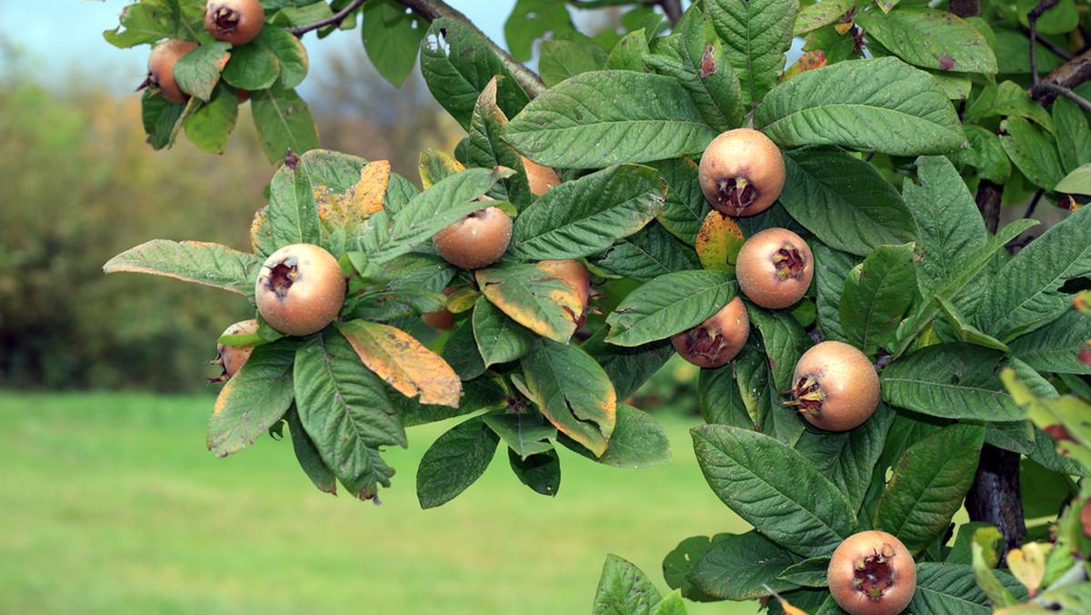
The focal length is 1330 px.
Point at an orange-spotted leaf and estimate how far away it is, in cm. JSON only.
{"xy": [191, 263], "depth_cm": 61.1}
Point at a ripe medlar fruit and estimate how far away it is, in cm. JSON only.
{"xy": [300, 288], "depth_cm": 58.3}
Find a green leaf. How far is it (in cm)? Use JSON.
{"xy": [610, 121], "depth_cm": 66.0}
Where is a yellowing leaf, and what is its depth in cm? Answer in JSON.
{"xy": [403, 362], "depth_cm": 58.7}
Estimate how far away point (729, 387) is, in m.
0.70
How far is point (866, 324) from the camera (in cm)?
65.5
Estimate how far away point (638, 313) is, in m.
0.65
